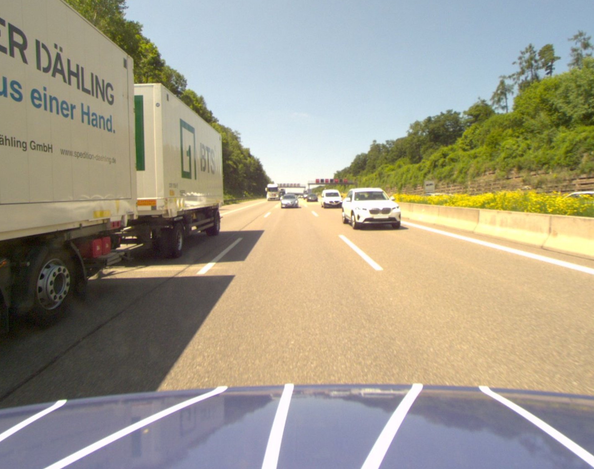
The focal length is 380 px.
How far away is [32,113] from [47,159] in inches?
20.7

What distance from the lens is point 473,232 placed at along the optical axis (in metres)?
12.9

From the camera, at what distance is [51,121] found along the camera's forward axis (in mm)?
4256

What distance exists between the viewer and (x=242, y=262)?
30.4ft

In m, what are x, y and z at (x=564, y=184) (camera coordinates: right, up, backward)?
(28.71, 5.57, -41.12)

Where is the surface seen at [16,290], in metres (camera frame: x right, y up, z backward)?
(-3.01, -0.58, -4.08)

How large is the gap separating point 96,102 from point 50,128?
4.00ft

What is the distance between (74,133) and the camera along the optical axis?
4.75 metres

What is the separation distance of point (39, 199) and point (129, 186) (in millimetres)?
2369

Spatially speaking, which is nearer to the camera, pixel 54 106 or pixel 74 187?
pixel 54 106

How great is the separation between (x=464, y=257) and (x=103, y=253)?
778 cm

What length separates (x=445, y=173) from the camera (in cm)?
7238

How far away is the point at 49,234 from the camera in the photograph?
4.30 m

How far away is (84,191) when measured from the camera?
4994 millimetres

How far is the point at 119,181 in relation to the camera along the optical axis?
604 cm

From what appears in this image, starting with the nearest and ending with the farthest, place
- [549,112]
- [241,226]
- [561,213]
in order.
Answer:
[561,213] → [241,226] → [549,112]

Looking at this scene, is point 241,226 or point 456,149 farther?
point 456,149

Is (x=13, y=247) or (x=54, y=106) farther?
(x=54, y=106)

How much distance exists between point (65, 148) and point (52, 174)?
0.44m

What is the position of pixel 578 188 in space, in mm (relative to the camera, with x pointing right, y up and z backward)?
(28670, 4884, -39048)

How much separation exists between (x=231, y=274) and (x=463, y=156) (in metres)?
69.1

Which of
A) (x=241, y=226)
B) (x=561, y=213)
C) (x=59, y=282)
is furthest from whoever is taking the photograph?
(x=241, y=226)

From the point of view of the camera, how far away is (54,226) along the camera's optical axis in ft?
14.4
